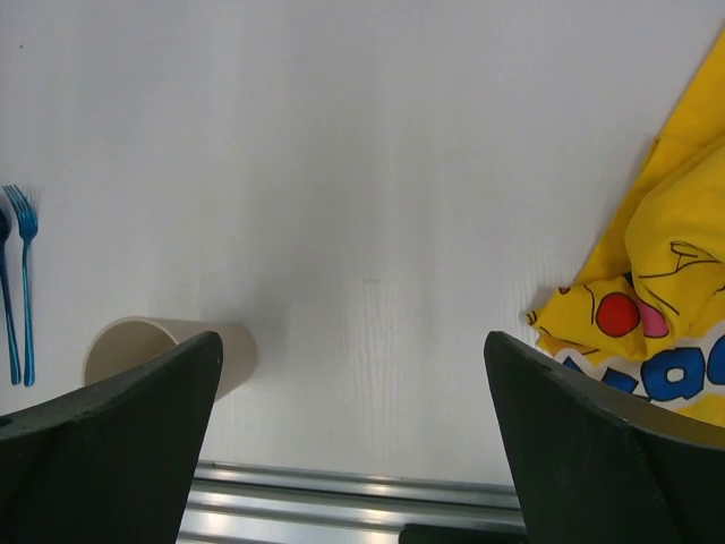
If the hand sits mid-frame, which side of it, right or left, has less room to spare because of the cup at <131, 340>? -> left
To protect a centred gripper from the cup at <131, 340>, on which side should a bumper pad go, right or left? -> left
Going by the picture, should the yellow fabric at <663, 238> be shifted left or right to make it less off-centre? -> left
